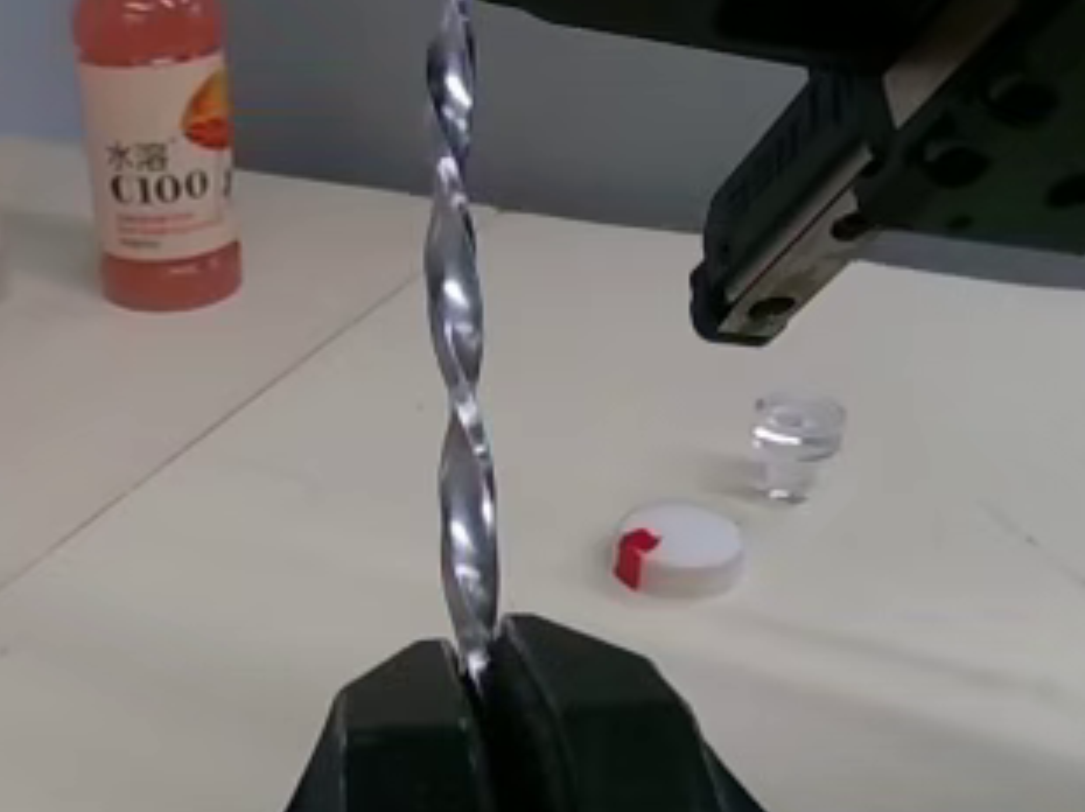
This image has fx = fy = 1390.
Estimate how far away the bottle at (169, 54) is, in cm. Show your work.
True span ≈ 6.0 cm
Edge pixels: (80, 63), (223, 49)
Apparent span = √((223 − 80)² + (63 − 49)²) = 144 px
Distance = focal length × true span ÷ apparent span = 1390 × 6.0 ÷ 144 = 57.9 cm
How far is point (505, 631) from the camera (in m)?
0.087
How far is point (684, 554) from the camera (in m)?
0.409
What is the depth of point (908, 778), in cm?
33.8
